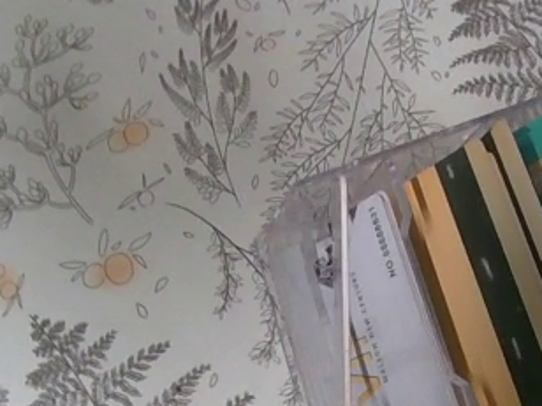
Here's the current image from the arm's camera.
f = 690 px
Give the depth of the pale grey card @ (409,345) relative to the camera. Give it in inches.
In this image, the depth of the pale grey card @ (409,345) is roughly 8.1 in.
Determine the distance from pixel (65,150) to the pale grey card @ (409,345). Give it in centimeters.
The pale grey card @ (409,345) lies at a distance from pixel (65,150) of about 16.6 cm.
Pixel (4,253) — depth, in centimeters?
Relative to the camera, pixel (4,253) sits at a depth of 28.0 cm.
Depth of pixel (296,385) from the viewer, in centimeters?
In this image, the depth of pixel (296,385) is roughly 24.7 cm.
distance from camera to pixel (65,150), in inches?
In camera coordinates, pixel (65,150) has a depth of 11.5 in.
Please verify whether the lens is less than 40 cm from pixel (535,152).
yep
